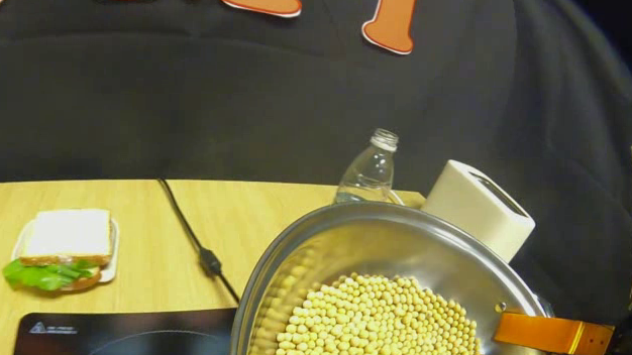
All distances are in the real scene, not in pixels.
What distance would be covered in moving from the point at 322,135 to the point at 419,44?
367mm

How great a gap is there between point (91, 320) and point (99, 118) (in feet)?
1.337

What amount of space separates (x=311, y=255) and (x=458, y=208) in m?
0.451

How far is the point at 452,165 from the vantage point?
23.11 inches

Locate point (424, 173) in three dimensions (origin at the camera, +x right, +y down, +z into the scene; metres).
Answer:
(0.328, -0.025, 0.931)

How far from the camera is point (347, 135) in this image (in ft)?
2.370

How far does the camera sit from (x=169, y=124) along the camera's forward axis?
20.50 inches

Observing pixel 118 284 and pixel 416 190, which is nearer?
pixel 118 284

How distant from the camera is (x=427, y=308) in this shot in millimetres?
212

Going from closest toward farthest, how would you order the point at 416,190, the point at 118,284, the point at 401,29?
the point at 118,284
the point at 401,29
the point at 416,190

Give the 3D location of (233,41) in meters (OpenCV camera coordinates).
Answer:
(-0.114, -0.268, 0.504)

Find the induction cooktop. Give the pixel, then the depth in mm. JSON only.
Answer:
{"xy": [113, 347], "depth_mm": 182}

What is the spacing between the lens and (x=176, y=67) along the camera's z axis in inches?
18.83

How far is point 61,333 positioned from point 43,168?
1.417 ft

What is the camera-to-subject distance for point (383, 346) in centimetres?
17.0

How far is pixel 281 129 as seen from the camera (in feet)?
2.090

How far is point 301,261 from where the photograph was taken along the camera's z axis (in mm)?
172

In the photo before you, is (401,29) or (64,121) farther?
(401,29)

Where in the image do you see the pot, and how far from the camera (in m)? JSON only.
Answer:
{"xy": [397, 341], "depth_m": 0.179}
